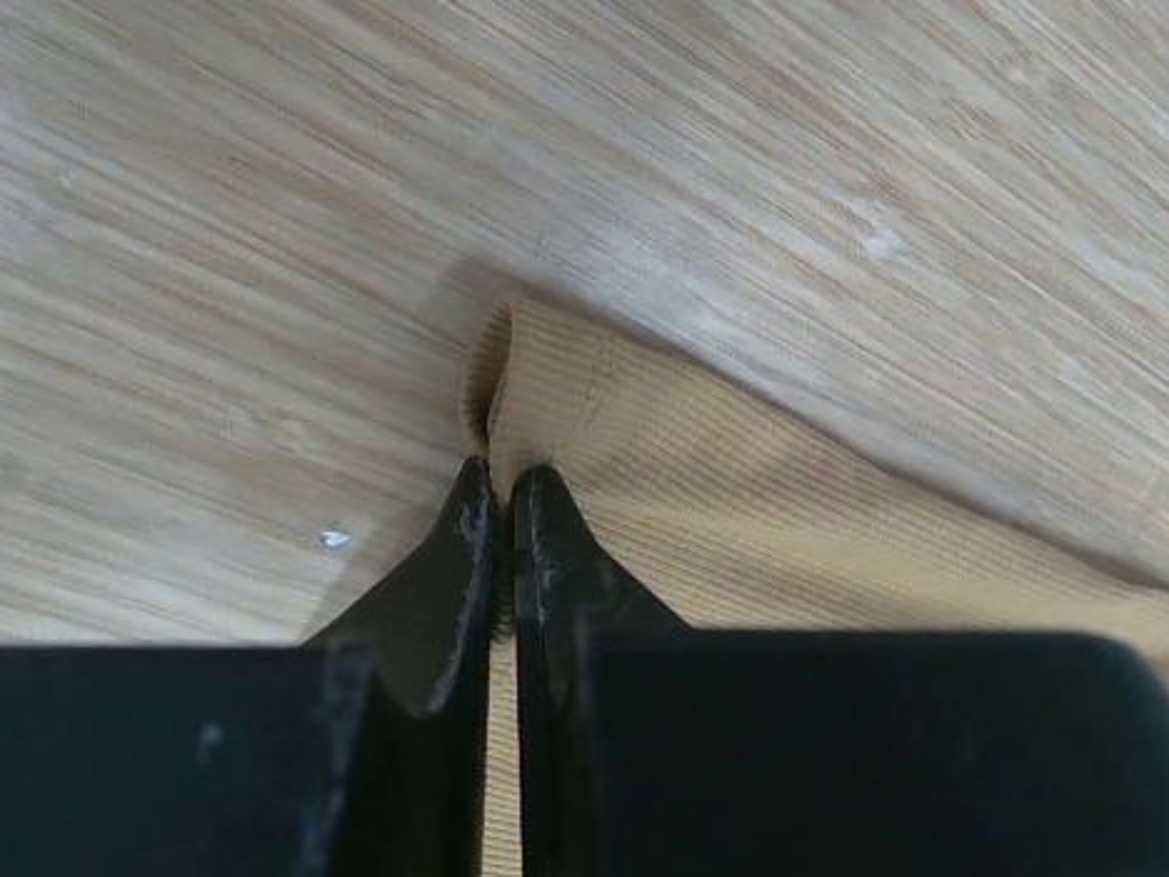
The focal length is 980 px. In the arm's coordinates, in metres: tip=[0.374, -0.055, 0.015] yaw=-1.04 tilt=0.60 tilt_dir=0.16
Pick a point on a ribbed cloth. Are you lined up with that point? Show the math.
Ribbed cloth: pixel (750, 520)
Spot straight below the gripper: (506, 474)
Error right in the picture: about 0.043 m
Error up in the picture: about -0.012 m
Picture right, in the arm's axes = (cos(yaw), sin(yaw)) = (cos(-1.04), sin(-1.04)) = (0.506, -0.862)
Picture up, in the arm's axes = (-sin(yaw), cos(yaw)) = (0.862, 0.506)
Move = error right * picture right + error up * picture up = 0.043 * (0.506, -0.862) + (-0.012) * (0.862, 0.506) = (0.011, -0.043) m
New position = tip + move = (0.374, -0.055) + (0.011, -0.043) = (0.385, -0.098) m
Distance to move = sqrt(0.011^2 + (-0.043)^2) = 0.044 m
Lined up (within 0.02 m)? 0.044 >= 0.02, so no
